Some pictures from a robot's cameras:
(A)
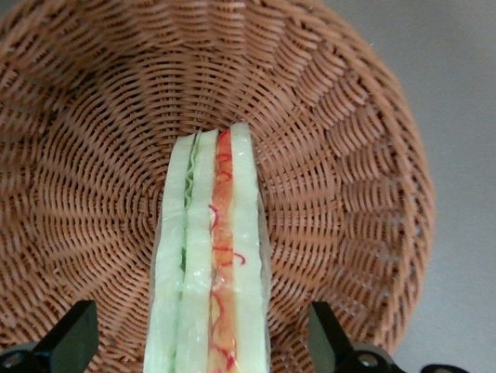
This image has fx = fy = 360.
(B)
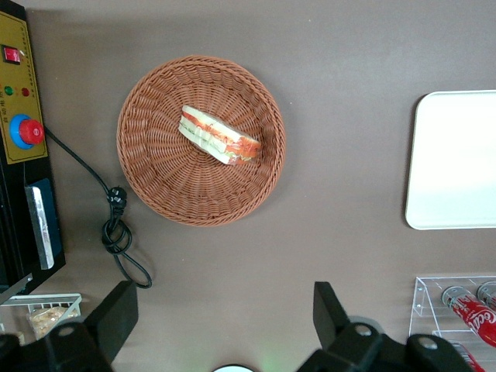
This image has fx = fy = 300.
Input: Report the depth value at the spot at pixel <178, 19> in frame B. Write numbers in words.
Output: Five hundred eighteen millimetres.
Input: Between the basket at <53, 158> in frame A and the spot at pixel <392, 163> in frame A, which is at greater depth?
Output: The basket at <53, 158> in frame A.
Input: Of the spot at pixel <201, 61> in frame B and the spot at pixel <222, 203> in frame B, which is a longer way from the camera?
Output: The spot at pixel <222, 203> in frame B.
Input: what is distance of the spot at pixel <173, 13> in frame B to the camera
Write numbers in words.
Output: Five hundred sixteen millimetres.
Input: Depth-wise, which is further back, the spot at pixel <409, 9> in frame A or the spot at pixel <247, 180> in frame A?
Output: The spot at pixel <409, 9> in frame A.
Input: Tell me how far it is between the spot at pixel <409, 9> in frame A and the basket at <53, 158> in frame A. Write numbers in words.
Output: Two hundred fifty-six millimetres.
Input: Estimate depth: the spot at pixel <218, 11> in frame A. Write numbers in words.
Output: Two hundred two millimetres.
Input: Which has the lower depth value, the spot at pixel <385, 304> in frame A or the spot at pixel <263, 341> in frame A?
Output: The spot at pixel <263, 341> in frame A.
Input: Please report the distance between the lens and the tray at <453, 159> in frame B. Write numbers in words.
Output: Five hundred seventy-one millimetres.
